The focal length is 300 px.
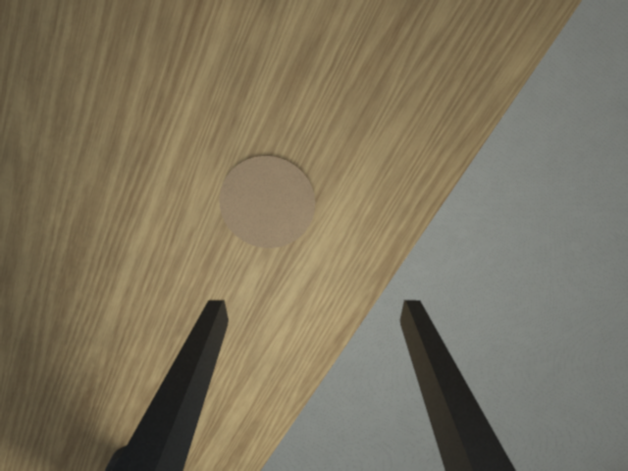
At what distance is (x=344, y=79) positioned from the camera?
0.285 meters

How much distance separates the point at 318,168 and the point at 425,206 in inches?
5.17

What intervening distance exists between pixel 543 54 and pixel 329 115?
21.7 cm

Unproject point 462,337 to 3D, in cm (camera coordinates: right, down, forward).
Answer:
(79.9, 54.6, 158.7)

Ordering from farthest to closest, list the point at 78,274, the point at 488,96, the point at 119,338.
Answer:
the point at 119,338
the point at 78,274
the point at 488,96

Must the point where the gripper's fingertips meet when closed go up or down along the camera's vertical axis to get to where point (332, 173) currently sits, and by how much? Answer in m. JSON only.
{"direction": "up", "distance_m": 0.099}

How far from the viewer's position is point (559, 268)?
147.0 centimetres

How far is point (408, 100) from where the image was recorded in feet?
0.970

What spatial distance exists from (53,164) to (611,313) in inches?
92.15

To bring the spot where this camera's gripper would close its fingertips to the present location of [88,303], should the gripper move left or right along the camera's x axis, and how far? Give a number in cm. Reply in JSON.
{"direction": "left", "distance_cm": 26.9}

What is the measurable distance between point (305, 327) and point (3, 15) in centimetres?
41.9

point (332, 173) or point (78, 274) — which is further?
point (78, 274)

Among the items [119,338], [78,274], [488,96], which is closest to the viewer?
[488,96]

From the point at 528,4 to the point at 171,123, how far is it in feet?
1.159

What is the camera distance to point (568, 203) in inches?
52.88

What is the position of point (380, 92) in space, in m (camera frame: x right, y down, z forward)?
(0.065, -0.141, 0.291)

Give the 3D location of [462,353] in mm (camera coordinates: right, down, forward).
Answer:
(821, 653, 1632)

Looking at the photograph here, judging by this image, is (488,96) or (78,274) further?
(78,274)

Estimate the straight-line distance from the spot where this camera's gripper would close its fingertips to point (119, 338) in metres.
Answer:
0.362

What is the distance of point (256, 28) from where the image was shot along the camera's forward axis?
0.868ft

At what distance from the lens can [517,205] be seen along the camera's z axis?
1328mm

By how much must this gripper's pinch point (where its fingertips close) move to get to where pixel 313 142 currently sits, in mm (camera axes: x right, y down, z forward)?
(-1, -128, 177)

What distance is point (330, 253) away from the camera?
35.2cm

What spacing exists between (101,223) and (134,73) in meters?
0.158

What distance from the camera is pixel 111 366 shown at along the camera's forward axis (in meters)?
0.389

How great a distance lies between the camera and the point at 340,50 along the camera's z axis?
0.276 metres
